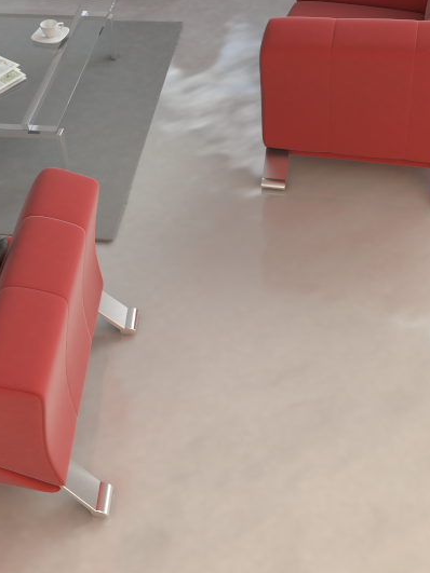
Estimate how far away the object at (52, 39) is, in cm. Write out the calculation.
Edge pixels: (33, 32), (69, 32)
Real size ≈ 16.2 cm
Size in the image = 69 - 33 = 36 px
Focal length ≈ 960 px
Depth = focal length × real size / size in the image = 960 × 16.2 / 36 = 432.0 cm
